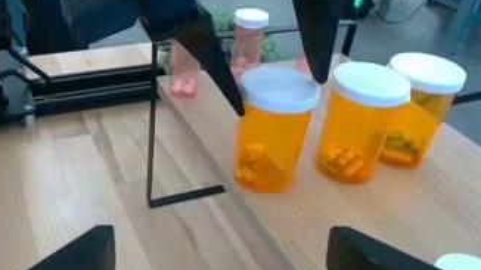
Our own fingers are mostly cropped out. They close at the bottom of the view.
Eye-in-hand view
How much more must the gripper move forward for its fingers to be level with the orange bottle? The orange bottle: 17.3 cm.
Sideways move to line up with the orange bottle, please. My estimate is 4.8 cm to the right.
